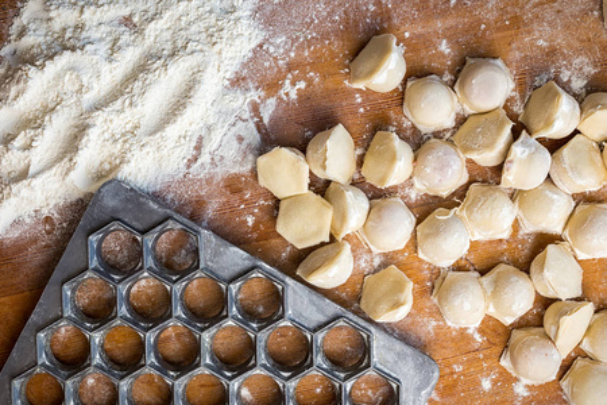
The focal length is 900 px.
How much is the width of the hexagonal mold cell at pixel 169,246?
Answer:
33 millimeters
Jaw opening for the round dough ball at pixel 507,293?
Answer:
35 millimeters
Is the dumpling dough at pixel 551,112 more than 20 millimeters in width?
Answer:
Yes
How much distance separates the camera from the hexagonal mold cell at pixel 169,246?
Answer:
544 millimeters
